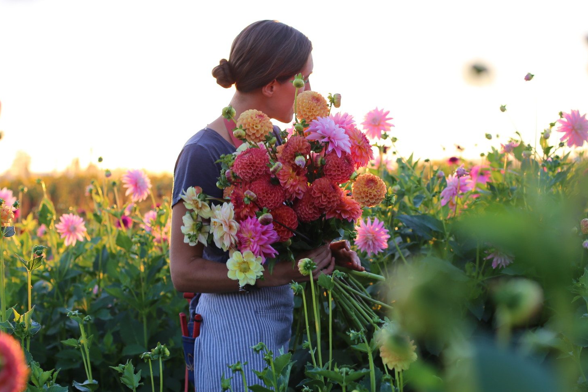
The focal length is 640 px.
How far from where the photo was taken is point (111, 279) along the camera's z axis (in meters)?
2.81

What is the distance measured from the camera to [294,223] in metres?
1.57

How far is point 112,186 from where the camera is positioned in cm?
335

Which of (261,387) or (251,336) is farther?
(251,336)

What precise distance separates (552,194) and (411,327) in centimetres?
185

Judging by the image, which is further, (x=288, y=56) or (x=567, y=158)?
(x=567, y=158)

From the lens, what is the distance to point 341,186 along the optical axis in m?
1.75

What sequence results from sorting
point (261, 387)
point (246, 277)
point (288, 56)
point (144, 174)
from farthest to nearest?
point (144, 174)
point (288, 56)
point (246, 277)
point (261, 387)

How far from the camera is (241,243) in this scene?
5.07 ft

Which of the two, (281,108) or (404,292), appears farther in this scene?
(281,108)

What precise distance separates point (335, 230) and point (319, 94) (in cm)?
36

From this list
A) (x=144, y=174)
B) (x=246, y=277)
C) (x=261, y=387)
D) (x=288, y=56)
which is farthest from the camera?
(x=144, y=174)

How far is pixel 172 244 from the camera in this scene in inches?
70.9

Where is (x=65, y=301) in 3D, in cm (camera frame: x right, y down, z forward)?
(-95, 44, 264)

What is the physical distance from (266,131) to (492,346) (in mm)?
1377

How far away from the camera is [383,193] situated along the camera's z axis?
167 centimetres

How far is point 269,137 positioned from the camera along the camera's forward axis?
1601 millimetres

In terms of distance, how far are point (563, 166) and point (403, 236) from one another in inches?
27.4

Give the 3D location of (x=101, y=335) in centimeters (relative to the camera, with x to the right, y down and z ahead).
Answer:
(-79, 57, 258)

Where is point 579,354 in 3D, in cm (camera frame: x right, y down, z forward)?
(76, 42, 168)

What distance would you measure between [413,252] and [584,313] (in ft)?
2.29

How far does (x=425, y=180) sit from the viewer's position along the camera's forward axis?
9.92 ft

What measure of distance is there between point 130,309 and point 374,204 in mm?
1278
